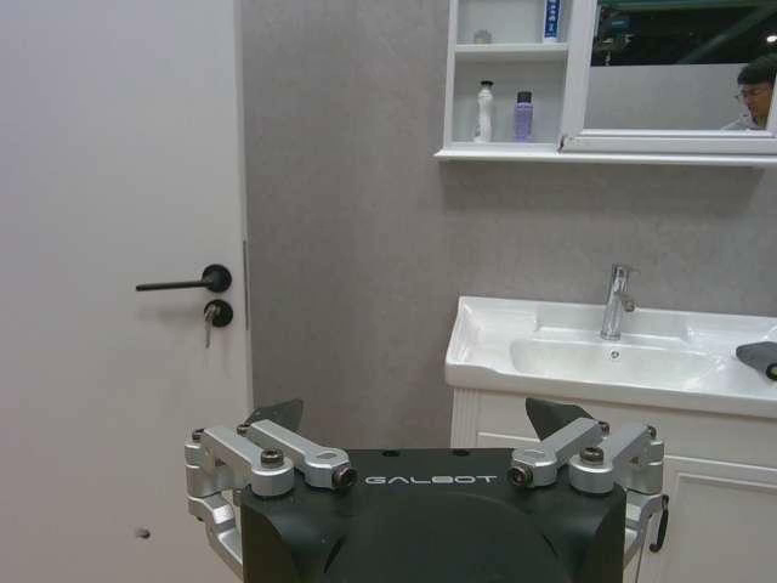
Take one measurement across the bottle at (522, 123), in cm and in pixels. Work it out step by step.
True size ≈ 11.9 cm
Edges: (521, 141), (524, 92)
Size in the image = √((524 − 521)² + (141 − 92)²) = 49 px
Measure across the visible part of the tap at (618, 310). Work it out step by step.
True size ≈ 19.5 cm
Edges: (613, 341), (627, 267)
Size in the image = √((627 − 613)² + (341 − 267)²) = 75 px
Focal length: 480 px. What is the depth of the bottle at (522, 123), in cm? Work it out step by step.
Depth = focal length × true size / size in the image = 480 × 11.9 / 49 = 116.6 cm
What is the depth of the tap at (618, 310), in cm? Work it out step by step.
Depth = focal length × true size / size in the image = 480 × 19.5 / 75 = 124.8 cm
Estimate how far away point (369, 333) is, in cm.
144.4
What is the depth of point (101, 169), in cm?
83.4
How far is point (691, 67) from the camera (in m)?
1.076
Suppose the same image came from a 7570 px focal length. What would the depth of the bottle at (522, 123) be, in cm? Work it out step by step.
Depth = focal length × true size / size in the image = 7570 × 11.9 / 49 = 1838.4 cm
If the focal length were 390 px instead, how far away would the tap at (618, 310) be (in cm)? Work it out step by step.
Depth = focal length × true size / size in the image = 390 × 19.5 / 75 = 101.4 cm
